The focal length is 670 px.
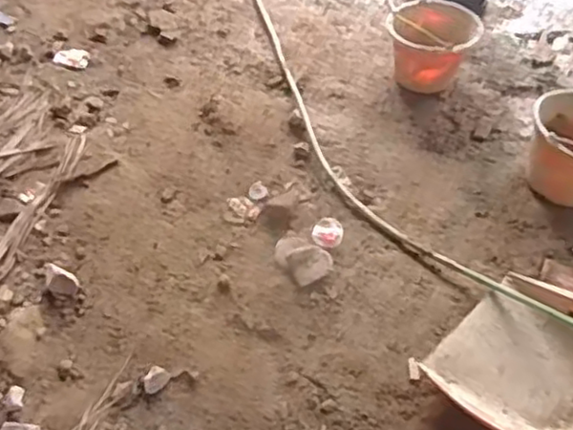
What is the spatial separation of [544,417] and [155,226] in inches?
42.98

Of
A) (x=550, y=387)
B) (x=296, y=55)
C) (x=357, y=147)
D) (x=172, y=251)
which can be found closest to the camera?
(x=550, y=387)

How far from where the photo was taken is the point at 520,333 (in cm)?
165.8

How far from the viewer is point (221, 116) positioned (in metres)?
2.100

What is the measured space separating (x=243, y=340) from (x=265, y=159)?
59.5cm

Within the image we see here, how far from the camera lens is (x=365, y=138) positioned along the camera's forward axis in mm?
2086

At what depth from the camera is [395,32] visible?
2158 mm

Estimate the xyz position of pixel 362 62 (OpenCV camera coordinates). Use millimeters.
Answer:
(250, -513, 2298)

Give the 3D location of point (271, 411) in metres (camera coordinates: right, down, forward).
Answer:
(-0.039, 0.461, 1.582)

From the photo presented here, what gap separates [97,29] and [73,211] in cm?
81.7

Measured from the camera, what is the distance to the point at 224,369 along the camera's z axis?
64.67 inches

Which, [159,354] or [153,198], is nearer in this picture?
[159,354]

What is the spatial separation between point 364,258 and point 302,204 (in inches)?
9.95

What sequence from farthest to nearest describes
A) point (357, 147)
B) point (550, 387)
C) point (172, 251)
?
point (357, 147) → point (172, 251) → point (550, 387)

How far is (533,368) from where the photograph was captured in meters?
1.614

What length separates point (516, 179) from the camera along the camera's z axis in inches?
78.21

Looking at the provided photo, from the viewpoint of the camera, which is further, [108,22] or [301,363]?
[108,22]

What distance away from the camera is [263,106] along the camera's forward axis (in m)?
2.122

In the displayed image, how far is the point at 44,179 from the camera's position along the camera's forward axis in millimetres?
1961

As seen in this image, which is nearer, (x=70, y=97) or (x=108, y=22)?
(x=70, y=97)

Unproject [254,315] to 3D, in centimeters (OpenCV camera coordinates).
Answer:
(-8.7, 26.0, 173.4)

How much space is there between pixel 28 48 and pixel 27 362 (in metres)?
1.167

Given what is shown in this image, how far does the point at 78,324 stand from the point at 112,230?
290mm
